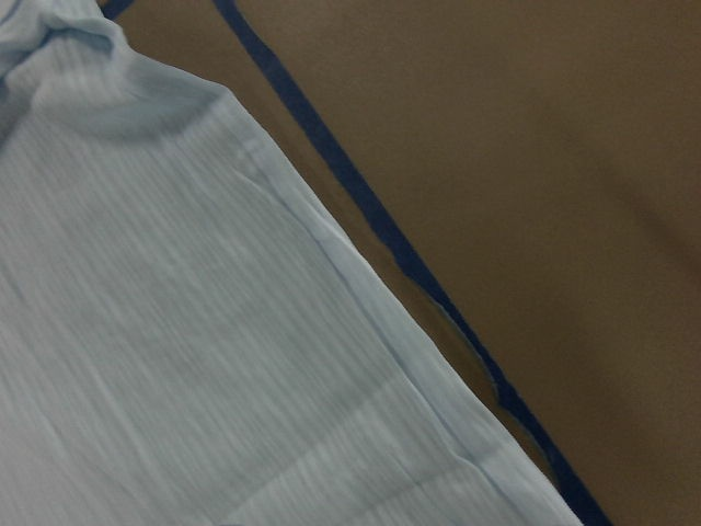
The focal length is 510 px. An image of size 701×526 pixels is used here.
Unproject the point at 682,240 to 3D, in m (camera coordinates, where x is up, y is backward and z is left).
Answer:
(0.008, -0.195, -0.128)

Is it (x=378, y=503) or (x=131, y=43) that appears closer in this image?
(x=378, y=503)

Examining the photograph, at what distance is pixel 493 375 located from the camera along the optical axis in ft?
0.676

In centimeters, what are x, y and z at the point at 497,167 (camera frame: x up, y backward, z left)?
(3.9, -21.0, -6.0)

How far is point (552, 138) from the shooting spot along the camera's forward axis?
20.6 centimetres

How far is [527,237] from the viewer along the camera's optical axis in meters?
0.206

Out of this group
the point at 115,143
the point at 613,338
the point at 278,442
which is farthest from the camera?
the point at 115,143

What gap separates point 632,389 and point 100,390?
232 millimetres

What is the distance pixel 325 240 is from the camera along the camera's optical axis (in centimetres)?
22.1

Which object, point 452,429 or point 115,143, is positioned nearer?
point 452,429

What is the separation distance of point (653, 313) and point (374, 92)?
0.475 feet

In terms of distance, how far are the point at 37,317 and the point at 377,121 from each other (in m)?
0.189

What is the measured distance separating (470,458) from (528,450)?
2.3 centimetres

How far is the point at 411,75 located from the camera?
8.60 inches

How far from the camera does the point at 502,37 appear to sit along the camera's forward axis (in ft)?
0.695

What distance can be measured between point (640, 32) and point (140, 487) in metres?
0.291

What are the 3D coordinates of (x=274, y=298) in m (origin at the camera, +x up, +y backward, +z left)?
(-0.016, -0.224, 0.034)

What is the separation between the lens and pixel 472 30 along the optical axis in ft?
0.704

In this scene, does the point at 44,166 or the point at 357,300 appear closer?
the point at 357,300

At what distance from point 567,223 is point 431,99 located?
7.7 cm

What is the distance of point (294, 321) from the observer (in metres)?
0.222

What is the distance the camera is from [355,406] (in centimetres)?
21.5

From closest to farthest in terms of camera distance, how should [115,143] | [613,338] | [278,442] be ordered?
[613,338]
[278,442]
[115,143]
